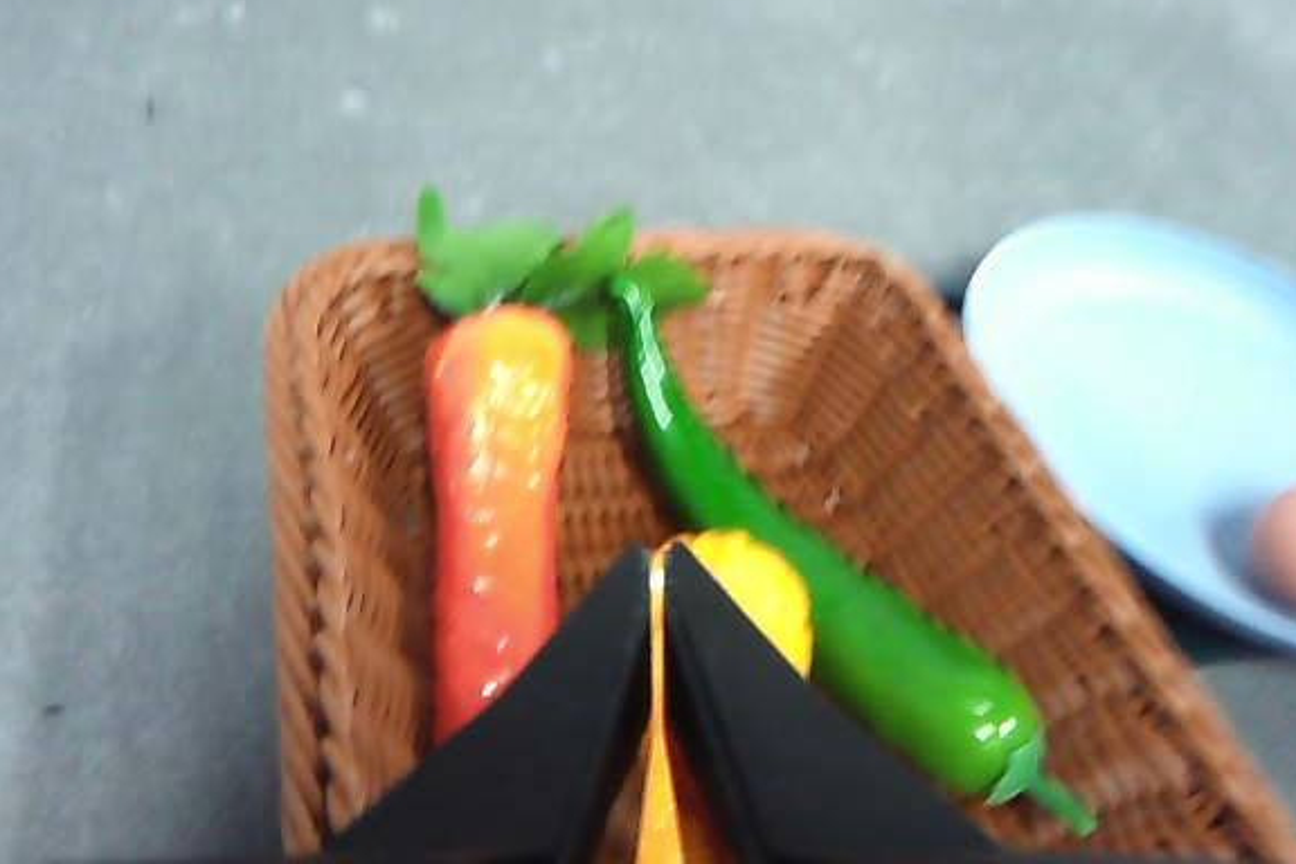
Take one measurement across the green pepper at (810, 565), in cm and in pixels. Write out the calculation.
True size ≈ 14.8 cm
Edges: (624, 368), (1026, 793)
Size in the image = √((1026 - 624)² + (793 - 368)²) = 585 px
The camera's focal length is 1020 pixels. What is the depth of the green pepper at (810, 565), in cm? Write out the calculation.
Depth = focal length · true size / size in the image = 1020 · 14.8 / 585 = 25.8 cm
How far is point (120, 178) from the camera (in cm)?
38.0
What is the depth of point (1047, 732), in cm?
26.2
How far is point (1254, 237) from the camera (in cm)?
53.5
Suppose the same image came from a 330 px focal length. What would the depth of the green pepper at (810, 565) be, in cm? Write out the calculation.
Depth = focal length · true size / size in the image = 330 · 14.8 / 585 = 8.3 cm
